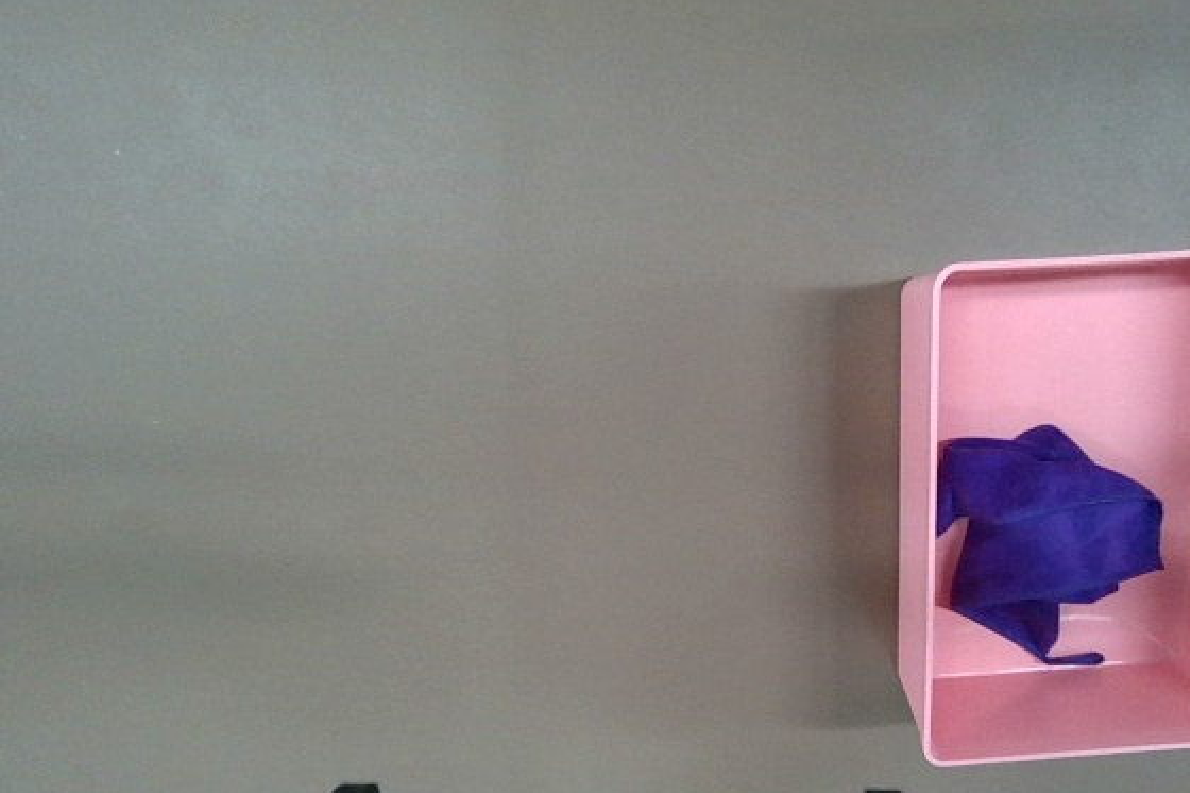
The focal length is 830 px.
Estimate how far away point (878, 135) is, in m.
0.529
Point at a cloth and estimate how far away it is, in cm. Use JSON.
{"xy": [1065, 528], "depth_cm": 56.8}
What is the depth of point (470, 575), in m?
0.607
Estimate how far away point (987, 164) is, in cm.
53.6
